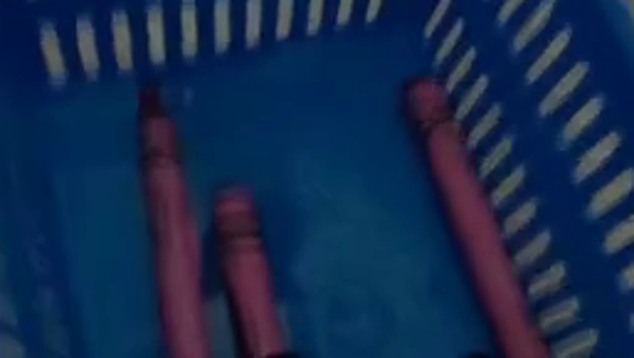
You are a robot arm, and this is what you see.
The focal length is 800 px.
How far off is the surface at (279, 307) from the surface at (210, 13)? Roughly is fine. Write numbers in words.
Sixty-two millimetres
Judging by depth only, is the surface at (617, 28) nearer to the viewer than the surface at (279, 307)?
Yes
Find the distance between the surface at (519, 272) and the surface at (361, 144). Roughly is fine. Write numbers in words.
Forty-four millimetres
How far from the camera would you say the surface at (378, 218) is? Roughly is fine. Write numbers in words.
One hundred seventy-one millimetres
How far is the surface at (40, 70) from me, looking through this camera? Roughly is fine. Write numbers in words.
One hundred sixty-three millimetres
